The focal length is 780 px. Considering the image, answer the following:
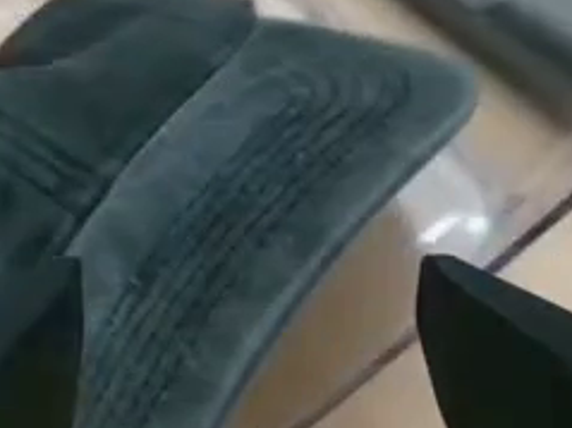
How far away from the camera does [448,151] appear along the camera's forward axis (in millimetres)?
269

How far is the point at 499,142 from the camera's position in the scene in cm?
26.7

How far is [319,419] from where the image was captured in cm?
25.2

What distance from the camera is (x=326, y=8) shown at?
11.43 inches

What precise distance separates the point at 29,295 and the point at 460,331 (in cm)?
5.1

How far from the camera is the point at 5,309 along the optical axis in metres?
0.08

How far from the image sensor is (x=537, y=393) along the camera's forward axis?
3.19 inches

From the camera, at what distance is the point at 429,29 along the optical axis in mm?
281

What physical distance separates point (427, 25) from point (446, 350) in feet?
0.67

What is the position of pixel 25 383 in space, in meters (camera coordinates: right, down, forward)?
(-0.027, 0.017, 0.076)

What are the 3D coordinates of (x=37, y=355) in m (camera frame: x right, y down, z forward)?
(-0.026, 0.015, 0.080)

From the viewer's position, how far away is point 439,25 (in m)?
0.28

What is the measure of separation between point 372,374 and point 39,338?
0.603ft

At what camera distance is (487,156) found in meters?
0.27

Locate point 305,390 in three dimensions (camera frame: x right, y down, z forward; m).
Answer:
(0.005, 0.056, 0.252)
